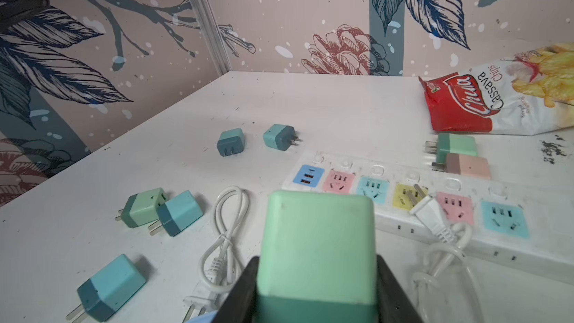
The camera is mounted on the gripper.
### Looking from the camera, where would a wedge on the plug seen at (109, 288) stop it from drifting sideways into the white power strip, right or left?
Options: right | left
right

### Which of the plug or the white power strip survives longer if the picture is cropped downward from its top?
Options: the plug | the white power strip
the plug

### Treated as a south-up map, would the plug lie to the south of the white power strip?
Options: no | yes
no

### After a left-right flip of the image, is the white power strip to the right or left of the plug?
Options: left | right
left

